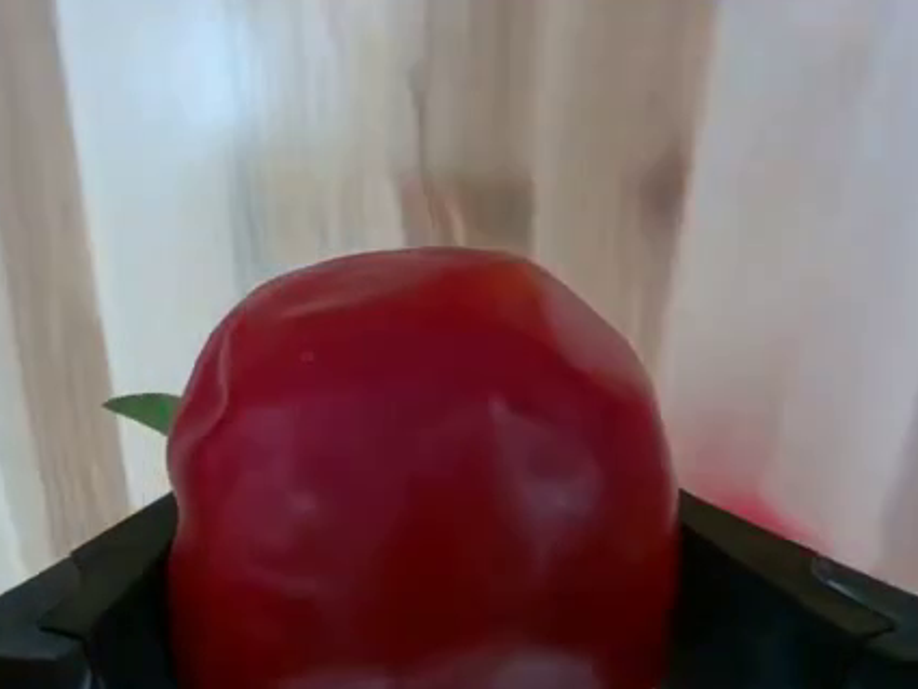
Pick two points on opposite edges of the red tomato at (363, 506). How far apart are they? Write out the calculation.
Real span ≈ 5.4 cm
Edges: (180, 506), (672, 506)
Span in the image = 672 − 180 = 492 px
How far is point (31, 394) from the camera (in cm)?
23.1
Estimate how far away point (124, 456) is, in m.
0.240
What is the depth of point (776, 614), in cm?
6.7
